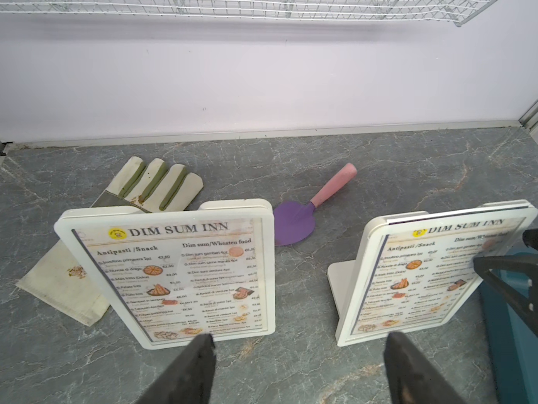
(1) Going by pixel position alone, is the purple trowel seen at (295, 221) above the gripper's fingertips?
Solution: yes
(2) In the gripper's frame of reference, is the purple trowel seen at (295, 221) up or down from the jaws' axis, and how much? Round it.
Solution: down: 6 inches
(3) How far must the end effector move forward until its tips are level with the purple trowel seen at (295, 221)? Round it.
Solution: ~13 inches
